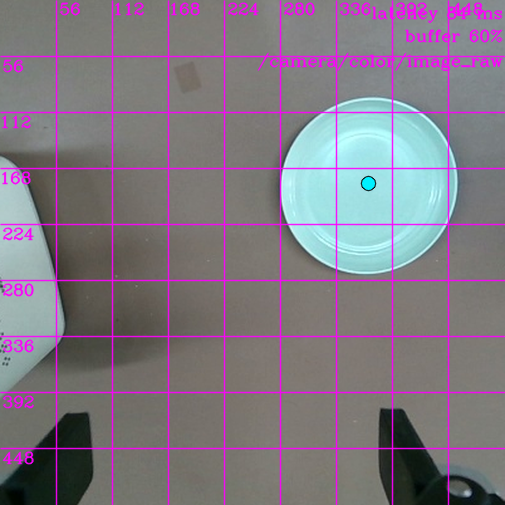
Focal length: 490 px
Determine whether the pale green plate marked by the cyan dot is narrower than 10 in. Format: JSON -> {"answer": true}
